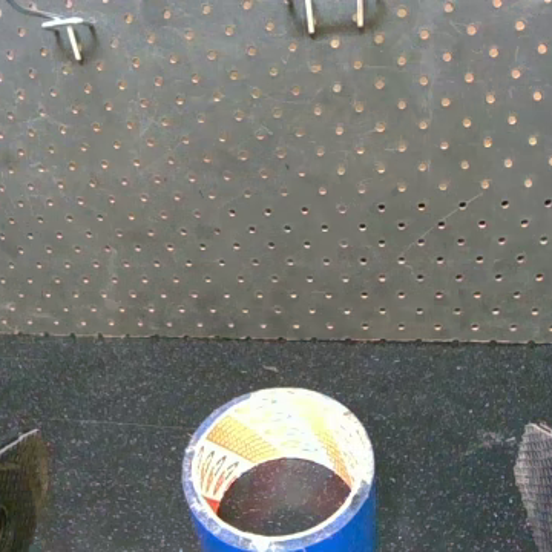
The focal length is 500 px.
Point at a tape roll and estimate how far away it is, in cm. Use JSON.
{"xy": [281, 423], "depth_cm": 27.2}
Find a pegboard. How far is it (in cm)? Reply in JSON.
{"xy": [473, 170], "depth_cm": 30.7}
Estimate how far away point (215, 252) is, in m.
0.367
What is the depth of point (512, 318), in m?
0.344
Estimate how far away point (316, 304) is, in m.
0.370
